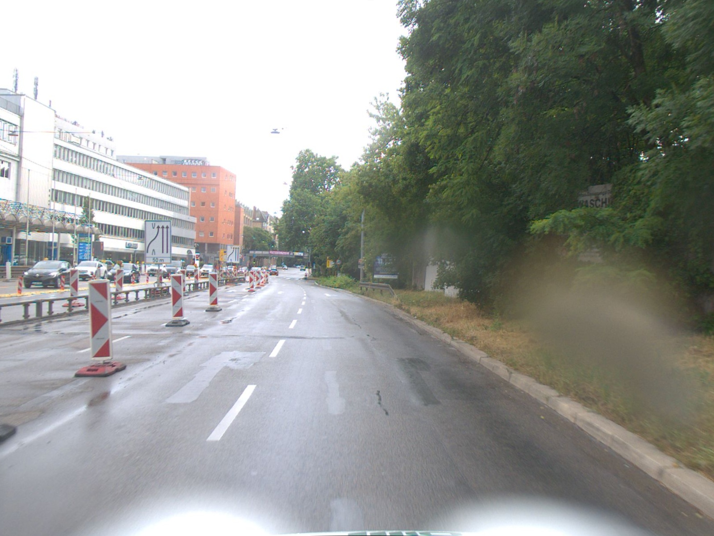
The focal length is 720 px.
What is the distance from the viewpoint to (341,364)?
11.5 metres

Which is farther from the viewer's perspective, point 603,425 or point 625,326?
point 625,326

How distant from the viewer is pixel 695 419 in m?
6.37

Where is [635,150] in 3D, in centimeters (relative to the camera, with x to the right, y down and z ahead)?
(951, -383, 2447)

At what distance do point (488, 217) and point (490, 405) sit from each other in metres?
9.73

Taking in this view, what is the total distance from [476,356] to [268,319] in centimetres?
923

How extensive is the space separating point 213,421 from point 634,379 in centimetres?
455

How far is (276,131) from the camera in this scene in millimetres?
42041

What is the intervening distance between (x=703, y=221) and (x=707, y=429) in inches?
271

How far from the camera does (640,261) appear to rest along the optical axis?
12.5m

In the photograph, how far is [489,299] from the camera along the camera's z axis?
20.0 metres

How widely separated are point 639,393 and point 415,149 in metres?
16.1

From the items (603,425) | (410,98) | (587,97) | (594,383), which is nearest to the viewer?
(603,425)

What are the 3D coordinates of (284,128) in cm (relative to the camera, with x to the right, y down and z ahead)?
(-426, -779, 4230)

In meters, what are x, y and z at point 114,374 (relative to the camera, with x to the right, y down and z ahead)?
(-3.36, 1.40, 10.07)

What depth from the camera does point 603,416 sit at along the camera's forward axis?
23.2 feet

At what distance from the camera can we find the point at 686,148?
32.3ft

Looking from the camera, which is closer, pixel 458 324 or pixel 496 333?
pixel 496 333

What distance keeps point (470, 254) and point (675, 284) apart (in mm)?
7954

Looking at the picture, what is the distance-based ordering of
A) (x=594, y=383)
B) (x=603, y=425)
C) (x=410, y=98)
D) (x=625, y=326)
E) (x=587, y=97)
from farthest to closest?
(x=410, y=98)
(x=587, y=97)
(x=625, y=326)
(x=594, y=383)
(x=603, y=425)

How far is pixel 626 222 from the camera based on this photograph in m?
12.1

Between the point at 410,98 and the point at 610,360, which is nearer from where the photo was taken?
the point at 610,360

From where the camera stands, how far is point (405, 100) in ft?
59.0
